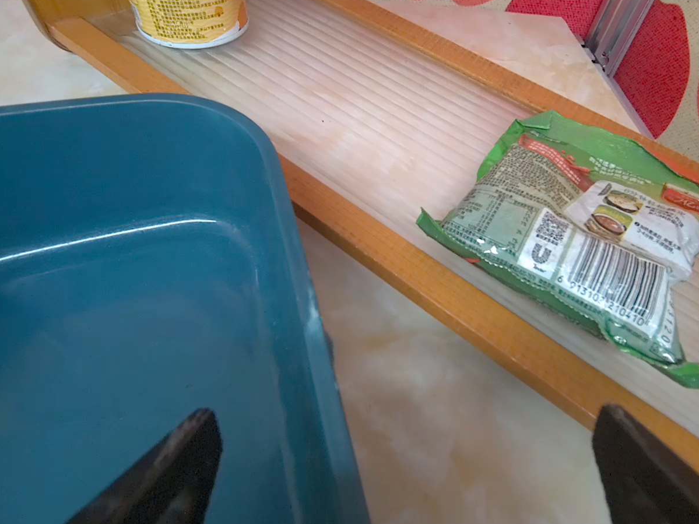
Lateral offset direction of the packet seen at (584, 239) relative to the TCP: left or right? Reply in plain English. Right, that's it.
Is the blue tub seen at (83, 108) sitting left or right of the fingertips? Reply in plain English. From what I can see, left.
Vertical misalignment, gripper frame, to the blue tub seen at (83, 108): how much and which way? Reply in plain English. Offset is 5.1 cm up.
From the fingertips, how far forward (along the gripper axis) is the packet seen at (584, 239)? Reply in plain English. Around 8.4 cm forward.
